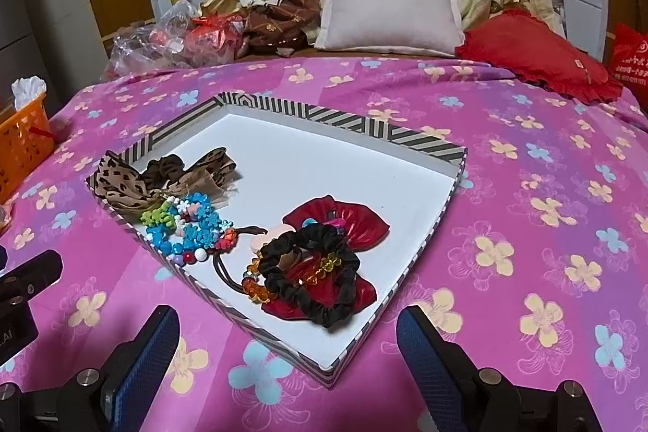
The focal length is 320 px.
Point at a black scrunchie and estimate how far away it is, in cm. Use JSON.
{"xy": [322, 239], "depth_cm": 20.7}
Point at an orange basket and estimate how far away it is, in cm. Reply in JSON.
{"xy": [23, 147], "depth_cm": 44.3}
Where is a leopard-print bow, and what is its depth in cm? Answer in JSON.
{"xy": [128, 190], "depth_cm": 26.8}
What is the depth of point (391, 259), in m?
0.222
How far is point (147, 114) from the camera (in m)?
0.526
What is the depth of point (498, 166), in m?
0.281
